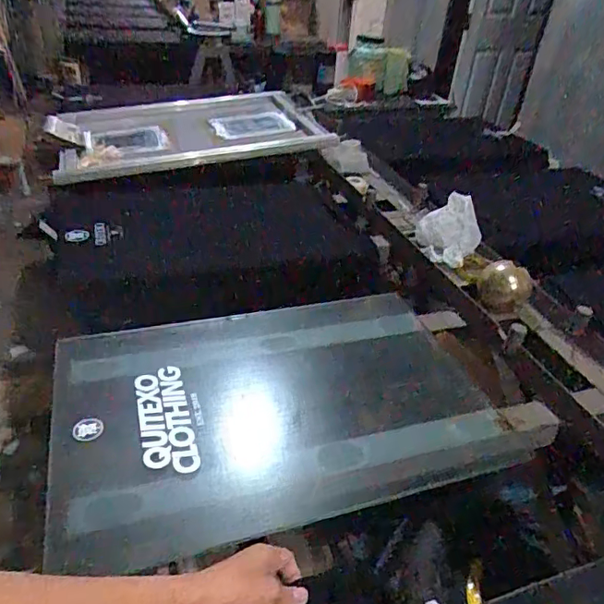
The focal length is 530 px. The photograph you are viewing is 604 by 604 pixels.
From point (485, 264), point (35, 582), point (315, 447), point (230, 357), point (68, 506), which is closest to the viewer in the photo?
point (35, 582)

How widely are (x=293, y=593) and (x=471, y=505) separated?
0.874 feet

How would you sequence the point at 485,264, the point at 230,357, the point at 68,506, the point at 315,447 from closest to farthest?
the point at 68,506 < the point at 315,447 < the point at 230,357 < the point at 485,264

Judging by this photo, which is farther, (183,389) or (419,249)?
(419,249)

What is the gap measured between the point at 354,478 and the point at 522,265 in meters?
0.590

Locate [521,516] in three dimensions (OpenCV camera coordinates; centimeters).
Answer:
(27.3, 26.7, 65.5)

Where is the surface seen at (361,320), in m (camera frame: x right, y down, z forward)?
(0.106, 0.034, 0.938)

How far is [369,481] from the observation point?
0.660 metres

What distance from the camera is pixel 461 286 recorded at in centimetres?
109.2

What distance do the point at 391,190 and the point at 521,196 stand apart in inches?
15.84

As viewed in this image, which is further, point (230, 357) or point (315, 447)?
point (230, 357)

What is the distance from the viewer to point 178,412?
2.375ft

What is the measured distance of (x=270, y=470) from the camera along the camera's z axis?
0.658 metres

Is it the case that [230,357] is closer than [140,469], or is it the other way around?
[140,469]

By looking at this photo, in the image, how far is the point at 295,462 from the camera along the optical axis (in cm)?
67.6

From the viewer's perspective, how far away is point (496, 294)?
3.361 ft

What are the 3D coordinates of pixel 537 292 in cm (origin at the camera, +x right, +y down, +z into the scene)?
(45.0, -1.9, 100.7)

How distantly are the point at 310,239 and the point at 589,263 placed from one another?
23.70 inches

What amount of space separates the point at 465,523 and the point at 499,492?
7.6cm

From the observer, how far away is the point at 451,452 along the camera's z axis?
713mm

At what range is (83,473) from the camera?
0.628 m

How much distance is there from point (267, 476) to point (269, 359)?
0.718 feet

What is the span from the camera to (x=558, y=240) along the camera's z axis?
102.7cm
